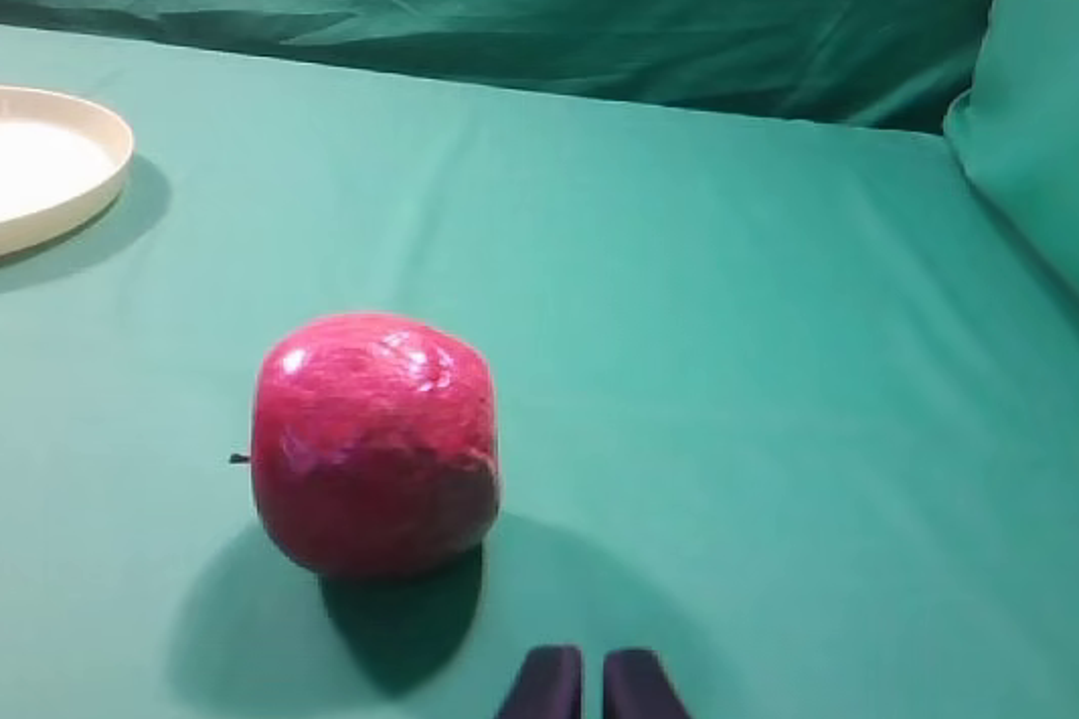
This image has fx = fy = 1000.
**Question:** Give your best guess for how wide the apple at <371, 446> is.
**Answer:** About 6.7cm.

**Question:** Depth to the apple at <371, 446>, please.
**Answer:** About 26.8cm from the camera.

